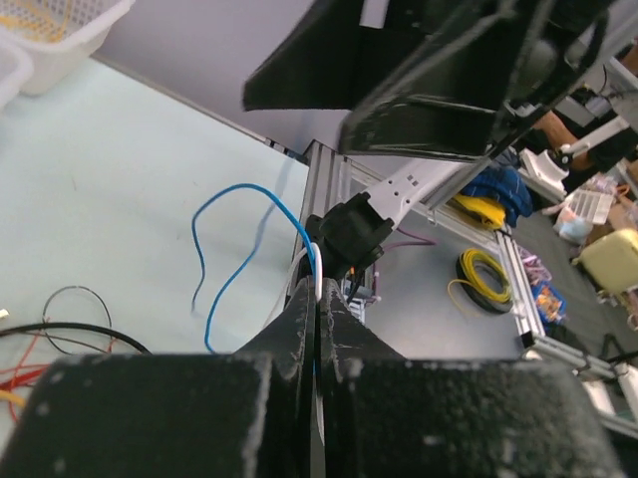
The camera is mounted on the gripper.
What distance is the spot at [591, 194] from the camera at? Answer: Its depth is about 136.4 inches.
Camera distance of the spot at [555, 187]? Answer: 50.9 inches from the camera.
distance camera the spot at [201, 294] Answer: I'd say 19.1 inches.
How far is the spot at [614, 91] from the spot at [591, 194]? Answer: Roughly 125.7 inches in a straight line.
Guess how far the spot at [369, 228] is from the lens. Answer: The camera is 19.5 inches from the spot at [369, 228].
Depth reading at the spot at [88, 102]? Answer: Close to 22.4 inches.
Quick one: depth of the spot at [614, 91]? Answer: 32.5 inches from the camera.
